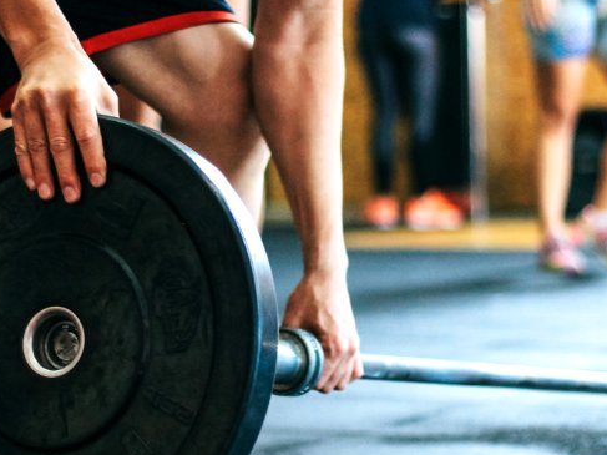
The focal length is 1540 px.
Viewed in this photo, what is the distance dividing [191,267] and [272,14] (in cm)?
58

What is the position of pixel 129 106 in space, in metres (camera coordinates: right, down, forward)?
(-0.22, -0.15, 1.95)

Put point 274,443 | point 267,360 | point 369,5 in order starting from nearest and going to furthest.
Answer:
point 267,360 → point 274,443 → point 369,5

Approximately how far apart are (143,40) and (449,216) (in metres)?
6.23

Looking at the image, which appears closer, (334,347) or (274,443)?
(334,347)

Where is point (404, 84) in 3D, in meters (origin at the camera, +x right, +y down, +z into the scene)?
(0.49, -0.70, 7.57)

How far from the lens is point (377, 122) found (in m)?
7.52

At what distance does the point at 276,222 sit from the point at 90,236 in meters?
6.84

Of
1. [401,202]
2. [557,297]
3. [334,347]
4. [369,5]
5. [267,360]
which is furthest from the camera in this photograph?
[401,202]

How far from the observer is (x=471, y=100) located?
8085 millimetres

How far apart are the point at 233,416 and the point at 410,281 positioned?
12.1 ft

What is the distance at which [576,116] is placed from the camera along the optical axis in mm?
7913

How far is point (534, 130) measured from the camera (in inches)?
337

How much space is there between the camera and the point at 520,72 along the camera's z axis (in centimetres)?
855

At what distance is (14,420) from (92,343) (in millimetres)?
99

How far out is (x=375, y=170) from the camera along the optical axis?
751cm

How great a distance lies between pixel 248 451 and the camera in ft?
4.01

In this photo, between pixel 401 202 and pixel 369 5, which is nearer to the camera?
pixel 369 5

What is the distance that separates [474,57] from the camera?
319 inches

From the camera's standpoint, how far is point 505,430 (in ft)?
7.86

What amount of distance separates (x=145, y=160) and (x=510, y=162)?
747 cm

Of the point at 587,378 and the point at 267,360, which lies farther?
the point at 587,378

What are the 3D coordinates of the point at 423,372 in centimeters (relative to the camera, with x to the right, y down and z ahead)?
(13, 16, 168)
